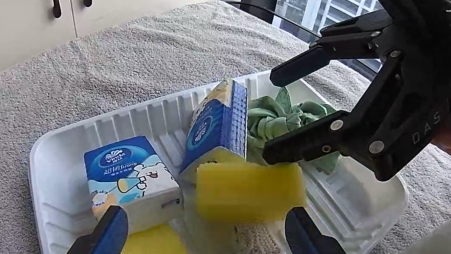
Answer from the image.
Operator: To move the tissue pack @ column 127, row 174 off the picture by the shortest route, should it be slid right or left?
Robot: Left
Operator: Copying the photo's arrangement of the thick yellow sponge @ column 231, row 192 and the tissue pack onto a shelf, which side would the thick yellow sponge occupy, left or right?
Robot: Right
